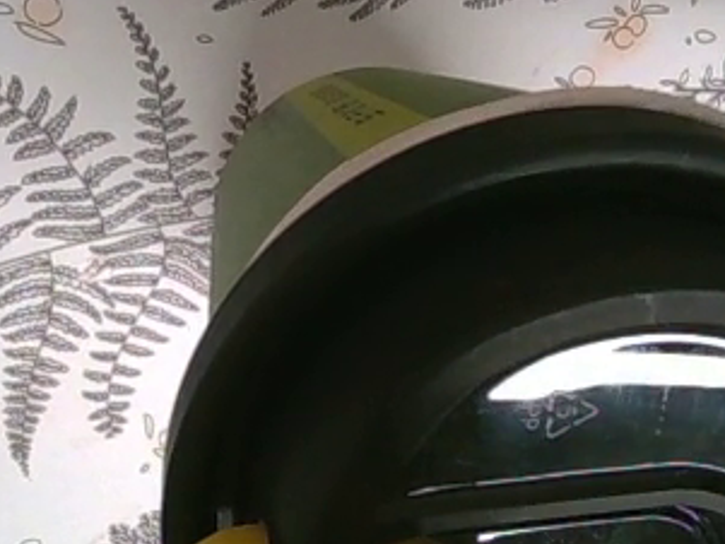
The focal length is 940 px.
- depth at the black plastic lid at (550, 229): 8.8 centimeters.
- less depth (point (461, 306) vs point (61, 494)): Point (461, 306).
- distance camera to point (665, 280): 8.2 centimeters.
